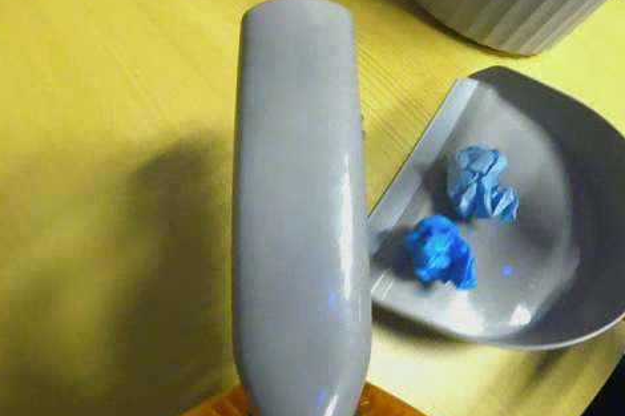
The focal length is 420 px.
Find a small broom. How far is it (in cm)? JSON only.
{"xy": [299, 210], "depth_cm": 9.9}
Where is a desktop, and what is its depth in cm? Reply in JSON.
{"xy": [15, 184], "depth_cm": 20.3}
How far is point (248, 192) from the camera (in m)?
0.101
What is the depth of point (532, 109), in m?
0.247
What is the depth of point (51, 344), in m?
0.178
